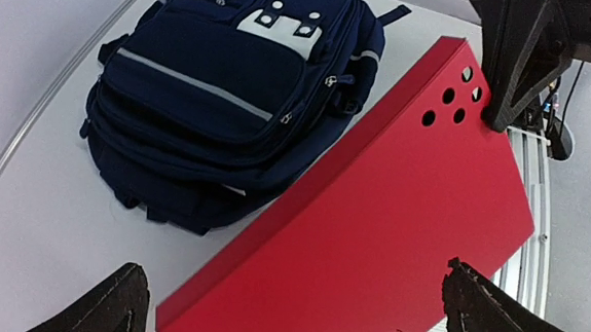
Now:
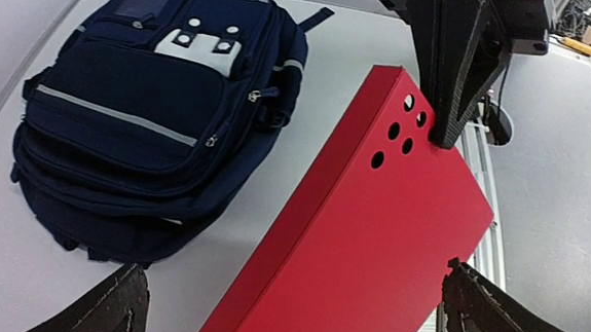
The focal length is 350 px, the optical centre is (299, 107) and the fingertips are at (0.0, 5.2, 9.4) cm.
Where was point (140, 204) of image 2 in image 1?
[210, 170]
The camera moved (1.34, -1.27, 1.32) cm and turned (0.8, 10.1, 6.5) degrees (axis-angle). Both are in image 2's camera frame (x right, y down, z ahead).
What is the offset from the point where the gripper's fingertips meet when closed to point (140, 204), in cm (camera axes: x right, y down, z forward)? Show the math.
In image 1: (210, 170)
Lens distortion: too large to triangulate
Depth ≈ 30.4 cm
Right of the camera ≈ -15.3 cm
Down from the camera ≈ 9.2 cm
Offset = (right, down, depth) − fingertips = (-15.3, 9.2, 30.4) − (0.0, 5.2, 9.4) = (-15.3, 4.0, 21.0) cm
Between the fingers? no
